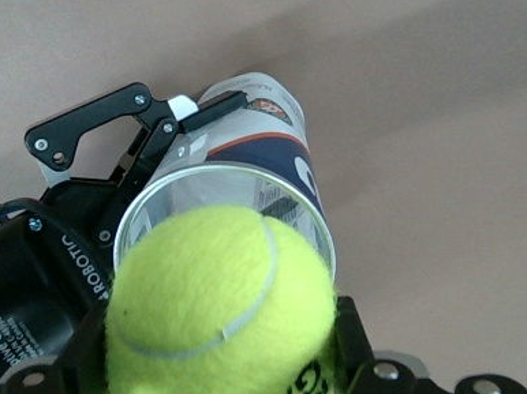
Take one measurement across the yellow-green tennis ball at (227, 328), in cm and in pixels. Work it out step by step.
Actual size ≈ 5.7 cm
Edge pixels: (105, 328), (333, 328)
Apparent size = 333 - 105 = 228 px
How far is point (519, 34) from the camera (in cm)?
35.1
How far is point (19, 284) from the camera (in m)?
0.194
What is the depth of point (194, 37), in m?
0.371
